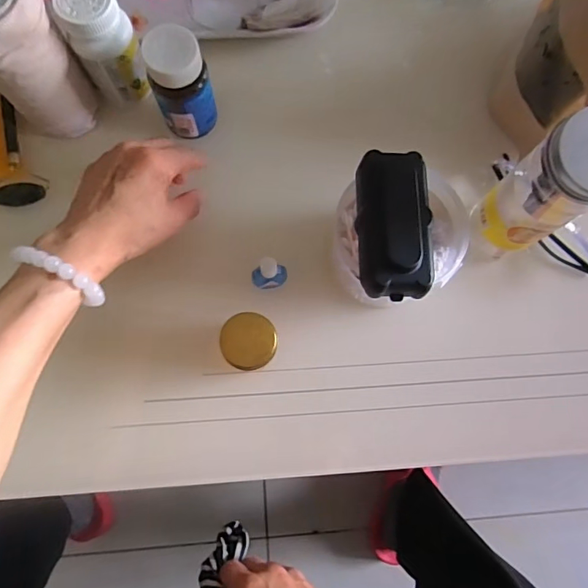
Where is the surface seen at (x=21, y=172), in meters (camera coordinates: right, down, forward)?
(-0.243, -0.108, 0.412)

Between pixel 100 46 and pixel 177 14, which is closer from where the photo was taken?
pixel 100 46

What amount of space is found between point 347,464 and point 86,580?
0.469m

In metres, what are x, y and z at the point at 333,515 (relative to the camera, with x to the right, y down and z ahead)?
(0.069, 0.379, 0.757)

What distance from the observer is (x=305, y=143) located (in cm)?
56.0

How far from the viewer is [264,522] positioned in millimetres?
765

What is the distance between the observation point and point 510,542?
85.8 cm

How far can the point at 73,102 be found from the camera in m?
0.395

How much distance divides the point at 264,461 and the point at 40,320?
0.569 metres

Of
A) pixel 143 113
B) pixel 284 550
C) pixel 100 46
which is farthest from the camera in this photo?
pixel 284 550

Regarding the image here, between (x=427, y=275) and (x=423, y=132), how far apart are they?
0.261 metres

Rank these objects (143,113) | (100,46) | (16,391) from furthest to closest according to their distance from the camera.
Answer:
(143,113) → (100,46) → (16,391)

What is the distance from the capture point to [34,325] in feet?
0.894

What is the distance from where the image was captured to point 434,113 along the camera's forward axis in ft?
1.612

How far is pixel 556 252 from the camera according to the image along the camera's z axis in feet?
1.332

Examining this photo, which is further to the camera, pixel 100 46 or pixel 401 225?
pixel 100 46

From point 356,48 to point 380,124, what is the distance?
87 mm

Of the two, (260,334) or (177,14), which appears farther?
(177,14)

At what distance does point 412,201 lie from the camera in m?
0.314

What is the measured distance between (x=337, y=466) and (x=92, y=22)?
2.324 feet

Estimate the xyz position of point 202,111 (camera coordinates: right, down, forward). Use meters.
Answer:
(-0.079, -0.159, 0.400)

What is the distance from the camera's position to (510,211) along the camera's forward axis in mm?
335

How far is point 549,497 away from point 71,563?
84.4 cm
